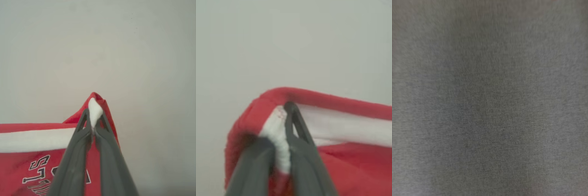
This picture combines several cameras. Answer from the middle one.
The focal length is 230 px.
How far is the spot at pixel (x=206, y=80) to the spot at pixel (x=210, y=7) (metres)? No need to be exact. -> 0.09 m
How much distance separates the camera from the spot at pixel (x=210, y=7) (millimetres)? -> 264 mm
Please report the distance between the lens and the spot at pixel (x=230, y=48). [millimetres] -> 288 mm
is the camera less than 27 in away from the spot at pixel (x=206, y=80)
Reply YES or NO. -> YES
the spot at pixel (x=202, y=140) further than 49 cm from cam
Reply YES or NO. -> NO
